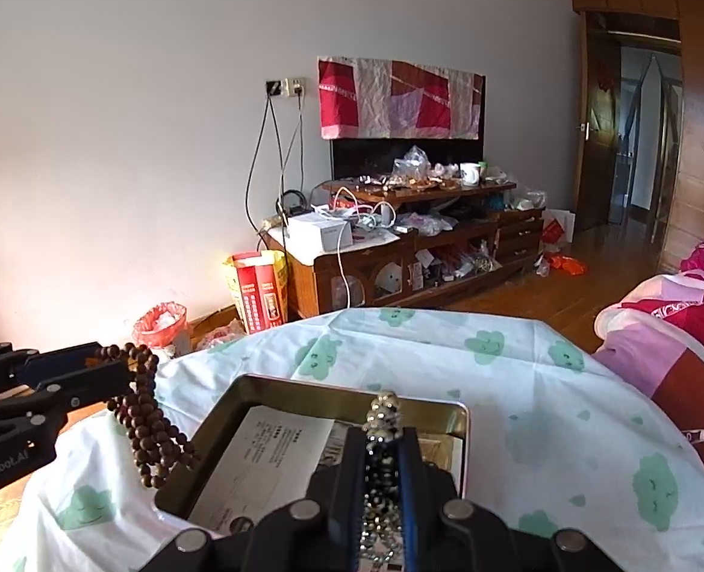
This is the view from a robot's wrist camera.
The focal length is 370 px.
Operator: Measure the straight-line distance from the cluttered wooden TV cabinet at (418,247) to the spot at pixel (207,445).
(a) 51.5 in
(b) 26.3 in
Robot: (a)
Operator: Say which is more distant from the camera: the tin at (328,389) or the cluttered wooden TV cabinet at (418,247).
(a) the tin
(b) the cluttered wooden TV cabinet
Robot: (b)
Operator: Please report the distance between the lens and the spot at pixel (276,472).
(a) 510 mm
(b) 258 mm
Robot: (b)
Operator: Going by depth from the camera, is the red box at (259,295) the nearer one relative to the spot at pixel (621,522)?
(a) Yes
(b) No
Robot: (b)
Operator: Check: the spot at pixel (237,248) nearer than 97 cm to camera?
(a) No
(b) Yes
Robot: (a)
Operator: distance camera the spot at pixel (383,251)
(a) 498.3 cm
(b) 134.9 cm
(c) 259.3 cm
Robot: (b)
